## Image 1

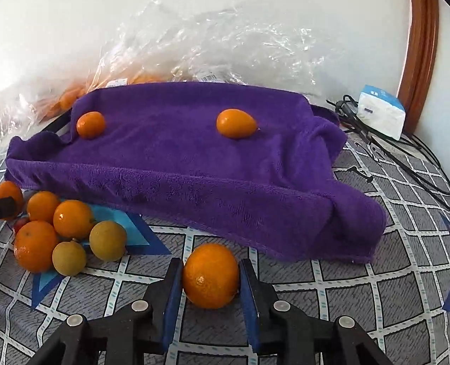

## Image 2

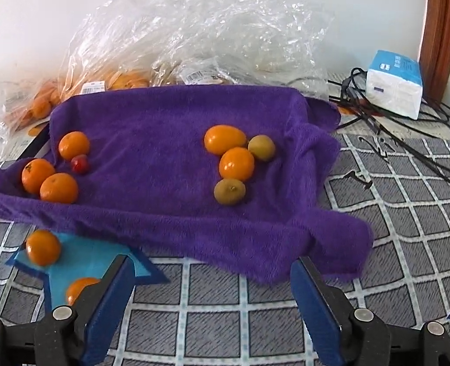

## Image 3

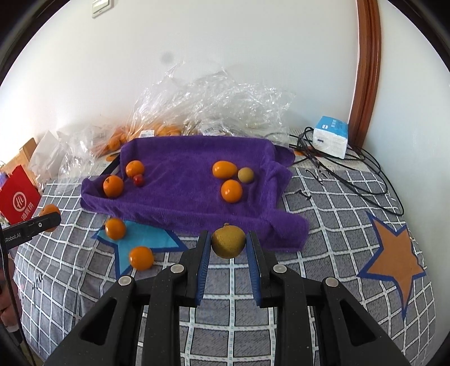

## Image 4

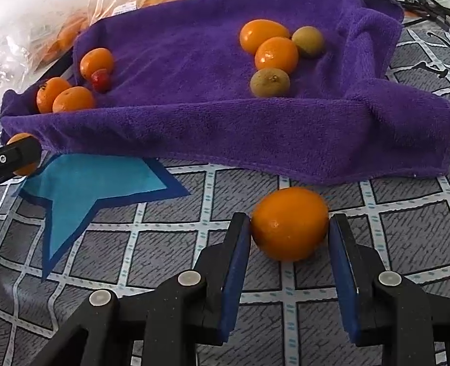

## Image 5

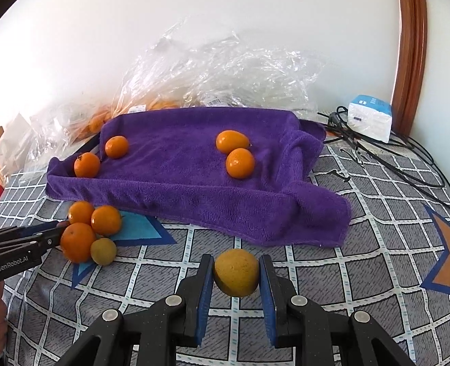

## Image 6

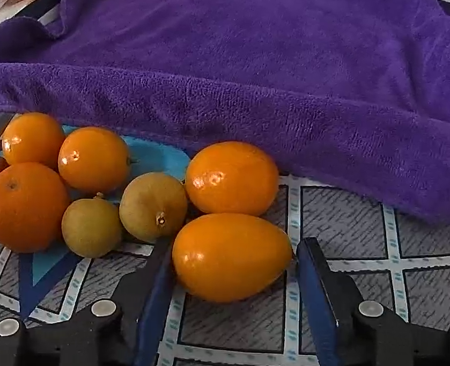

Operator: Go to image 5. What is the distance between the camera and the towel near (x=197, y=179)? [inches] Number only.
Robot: 9.4
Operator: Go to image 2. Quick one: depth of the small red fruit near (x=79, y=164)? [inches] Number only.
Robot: 10.4
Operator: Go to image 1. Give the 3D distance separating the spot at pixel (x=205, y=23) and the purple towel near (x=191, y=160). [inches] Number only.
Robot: 12.2
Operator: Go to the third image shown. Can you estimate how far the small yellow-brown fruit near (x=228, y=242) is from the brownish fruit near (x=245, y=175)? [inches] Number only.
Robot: 7.1
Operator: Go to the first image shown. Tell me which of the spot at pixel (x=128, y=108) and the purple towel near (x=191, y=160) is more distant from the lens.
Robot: spot at pixel (x=128, y=108)
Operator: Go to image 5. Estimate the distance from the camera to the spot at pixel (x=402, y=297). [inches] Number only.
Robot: 3.7
